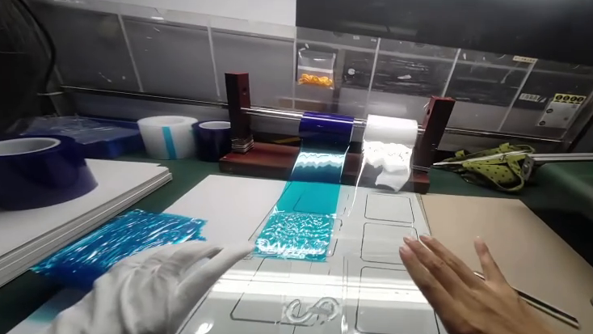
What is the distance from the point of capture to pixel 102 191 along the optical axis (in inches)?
26.22

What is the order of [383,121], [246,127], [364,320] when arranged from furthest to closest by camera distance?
[246,127] → [383,121] → [364,320]

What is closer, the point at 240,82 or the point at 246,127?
the point at 240,82

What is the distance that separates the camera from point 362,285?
0.417 metres

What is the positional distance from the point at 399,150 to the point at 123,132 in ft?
2.506

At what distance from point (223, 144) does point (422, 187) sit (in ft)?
1.899

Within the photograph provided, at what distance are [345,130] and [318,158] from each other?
0.121 m

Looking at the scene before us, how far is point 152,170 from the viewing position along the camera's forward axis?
2.410 ft

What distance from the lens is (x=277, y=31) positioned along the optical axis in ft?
2.121

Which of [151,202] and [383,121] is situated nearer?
[383,121]

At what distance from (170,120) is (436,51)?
0.776 meters

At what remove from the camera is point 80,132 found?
2.800 ft

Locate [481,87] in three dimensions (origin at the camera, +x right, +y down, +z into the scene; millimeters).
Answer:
(522, -302, 580)

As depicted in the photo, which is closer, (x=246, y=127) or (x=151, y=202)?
(x=151, y=202)

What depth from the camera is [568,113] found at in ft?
1.812

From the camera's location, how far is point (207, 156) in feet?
2.706

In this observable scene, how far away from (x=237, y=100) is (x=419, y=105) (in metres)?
0.540

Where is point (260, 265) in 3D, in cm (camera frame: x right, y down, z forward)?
(-5.0, 21.1, 47.6)

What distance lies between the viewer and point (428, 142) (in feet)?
1.936

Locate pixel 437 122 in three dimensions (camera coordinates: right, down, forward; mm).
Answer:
(351, -147, 556)

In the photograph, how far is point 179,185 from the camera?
0.726m

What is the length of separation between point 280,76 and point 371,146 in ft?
3.024

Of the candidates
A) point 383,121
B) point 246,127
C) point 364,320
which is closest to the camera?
point 364,320
